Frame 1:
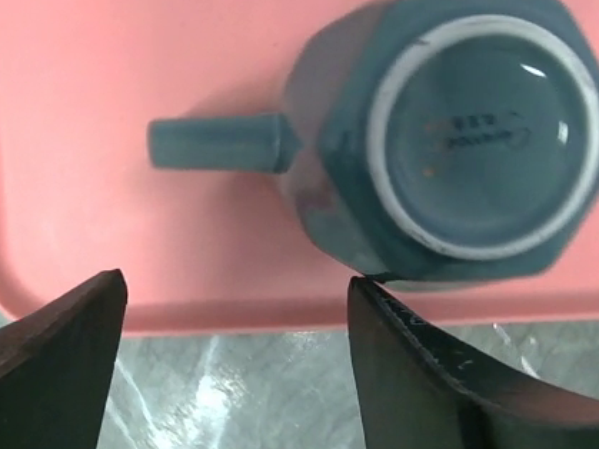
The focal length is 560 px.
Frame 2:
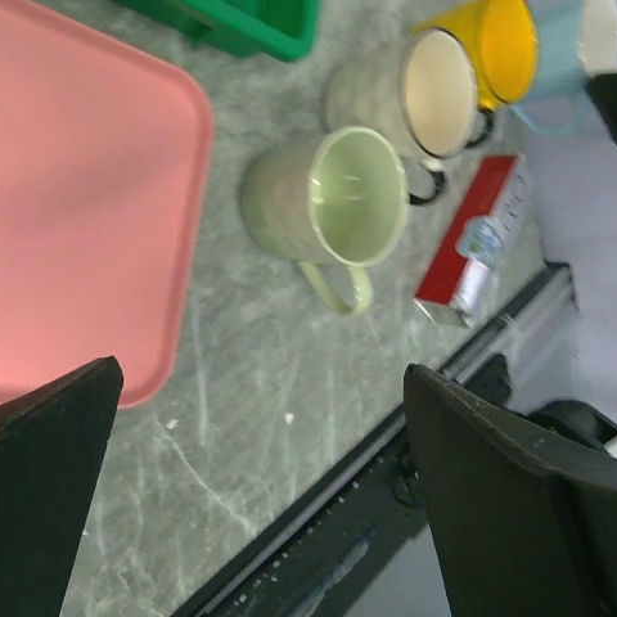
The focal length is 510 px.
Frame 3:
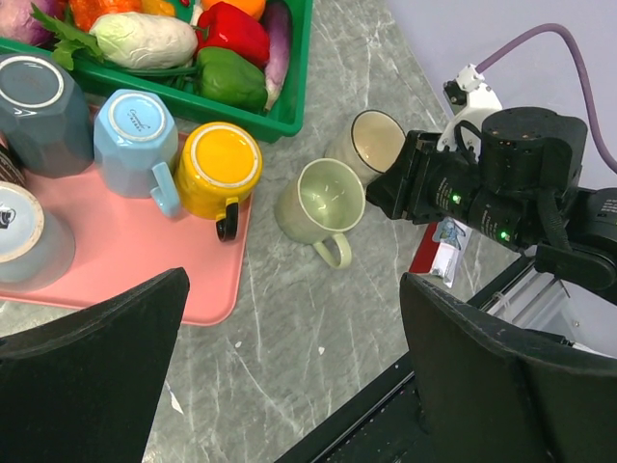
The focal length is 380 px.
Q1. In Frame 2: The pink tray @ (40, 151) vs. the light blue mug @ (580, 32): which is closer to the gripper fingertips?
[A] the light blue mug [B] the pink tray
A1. B

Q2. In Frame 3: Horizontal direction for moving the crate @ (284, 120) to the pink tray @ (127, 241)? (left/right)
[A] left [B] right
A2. A

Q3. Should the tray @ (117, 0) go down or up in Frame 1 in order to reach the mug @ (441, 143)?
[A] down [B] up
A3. A

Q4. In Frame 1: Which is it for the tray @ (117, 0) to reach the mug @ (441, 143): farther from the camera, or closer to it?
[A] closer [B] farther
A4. A

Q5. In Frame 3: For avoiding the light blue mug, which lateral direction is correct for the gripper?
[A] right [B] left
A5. A

